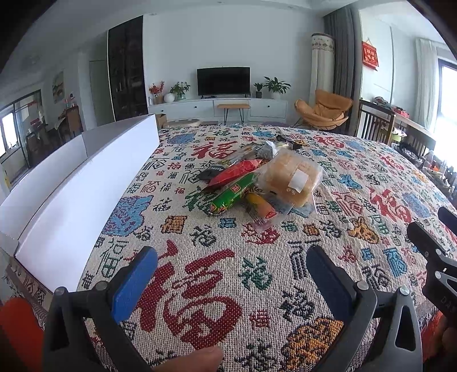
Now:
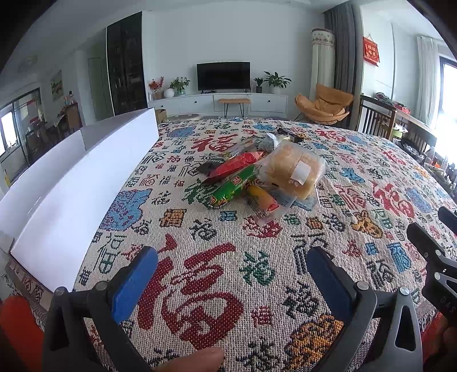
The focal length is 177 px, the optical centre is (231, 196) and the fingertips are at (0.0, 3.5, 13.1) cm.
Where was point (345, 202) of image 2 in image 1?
[342, 209]
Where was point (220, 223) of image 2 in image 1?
[220, 230]
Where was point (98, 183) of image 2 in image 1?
[101, 189]
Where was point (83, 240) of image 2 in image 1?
[86, 244]
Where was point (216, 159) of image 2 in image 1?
[216, 166]
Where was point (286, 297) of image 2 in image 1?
[283, 301]
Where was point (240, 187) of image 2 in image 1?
[239, 194]
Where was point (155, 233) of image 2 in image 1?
[157, 239]
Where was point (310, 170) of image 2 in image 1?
[307, 178]
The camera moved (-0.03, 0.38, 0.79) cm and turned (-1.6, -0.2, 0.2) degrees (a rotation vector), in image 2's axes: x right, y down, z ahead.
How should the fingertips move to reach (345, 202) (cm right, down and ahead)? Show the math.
Same point in image 1: (342, 209)
Lens distortion: too large to triangulate
Estimated depth ≈ 24.7 cm
Right of the camera ≈ 19.0 cm
Down from the camera ≈ 0.9 cm
From the fingertips = (right, down, depth) - fingertips = (19.0, 0.9, 24.7) - (0.0, 3.5, 13.1) = (19.0, -2.6, 11.6) cm
Would closing now pinch that exact spot? no
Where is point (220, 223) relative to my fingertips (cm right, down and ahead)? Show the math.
Same point in image 1: (220, 230)
Lens distortion: small
Corrected for the turn = (220, 230) rotated by (1.6, 0.2, -0.2) degrees = (221, 225)
Shift in y = 225 - 223 = 2 px, too small to triangulate
Estimated depth ≈ 22.2 cm
Right of the camera = (x - centre x) × depth / focal length = (220 - 231) × 22.2 / 177 = -1.4 cm
Down from the camera = (y - centre y) × depth / focal length = (223 - 196) × 22.2 / 177 = 3.4 cm
From the fingertips = (right, down, depth) - fingertips = (-1.4, 3.4, 22.2) - (0.0, 3.5, 13.1) = (-1.4, -0.1, 9.1) cm
Would closing now pinch that exact spot? no
